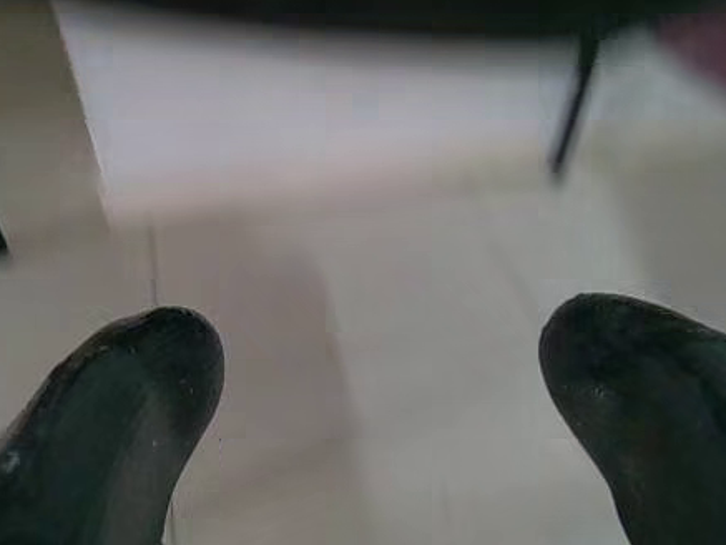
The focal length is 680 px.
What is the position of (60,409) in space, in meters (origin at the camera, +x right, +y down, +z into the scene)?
(-0.030, 0.013, 0.065)

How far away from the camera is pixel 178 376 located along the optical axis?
0.278 ft

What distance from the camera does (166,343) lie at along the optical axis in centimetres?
8.4

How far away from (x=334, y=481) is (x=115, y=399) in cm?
81.0

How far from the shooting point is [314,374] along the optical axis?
942mm

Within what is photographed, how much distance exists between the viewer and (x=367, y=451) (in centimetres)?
87.0

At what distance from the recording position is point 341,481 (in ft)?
2.756

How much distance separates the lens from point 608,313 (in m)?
0.090

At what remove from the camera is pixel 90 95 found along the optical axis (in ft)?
2.838

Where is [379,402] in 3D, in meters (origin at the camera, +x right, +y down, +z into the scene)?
(0.021, 0.177, 0.919)

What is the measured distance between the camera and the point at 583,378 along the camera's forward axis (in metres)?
0.092

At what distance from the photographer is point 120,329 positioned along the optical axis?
0.083 meters

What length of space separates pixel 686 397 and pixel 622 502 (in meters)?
0.019

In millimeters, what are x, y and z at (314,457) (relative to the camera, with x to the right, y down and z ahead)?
(-63, 237, 857)
